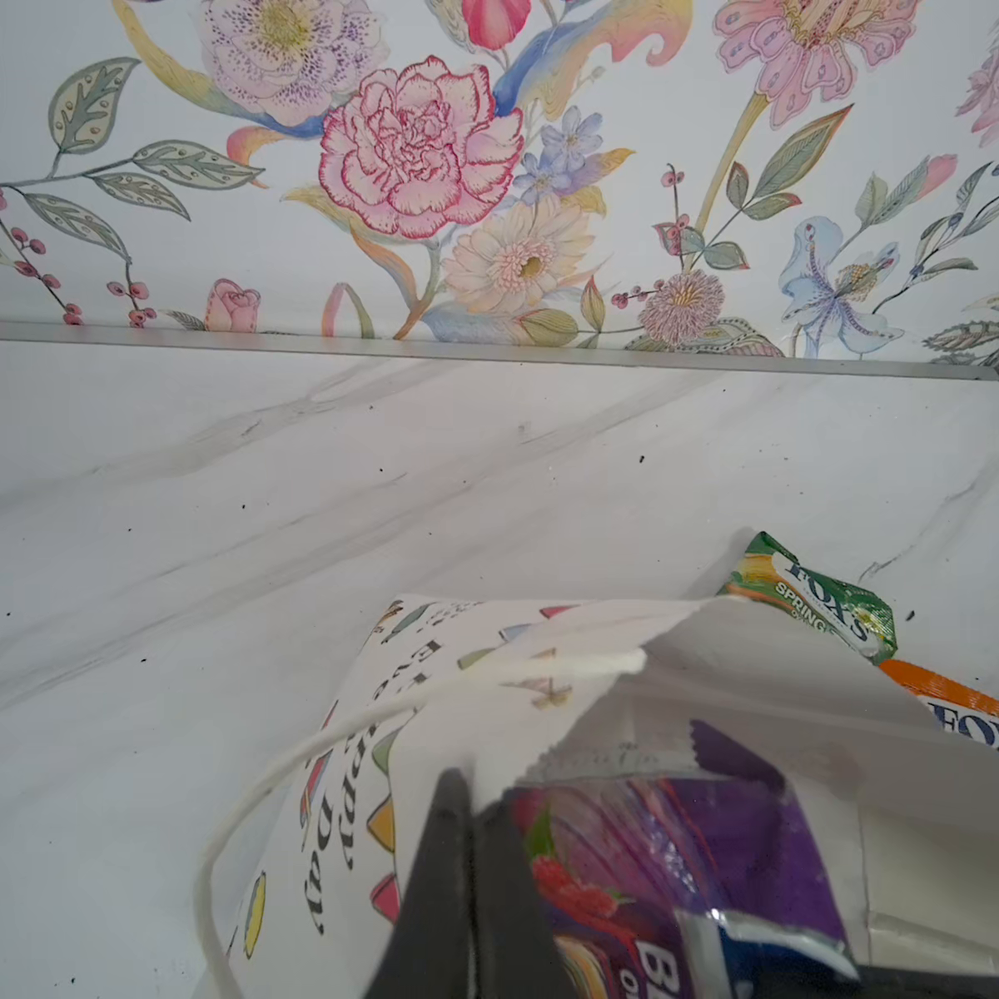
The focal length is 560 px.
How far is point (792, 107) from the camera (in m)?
0.437
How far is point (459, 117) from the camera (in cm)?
41.3
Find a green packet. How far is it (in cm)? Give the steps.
Pixel: (771, 577)
Edges: (740, 562), (895, 632)
Apparent span = √((895 − 740)² + (632 − 562)²) = 170 px
Actual span ≈ 13.1 cm
Distance from the camera = focal length × actual span / apparent span = 560 × 13.1 / 170 = 43.2 cm
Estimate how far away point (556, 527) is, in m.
0.465
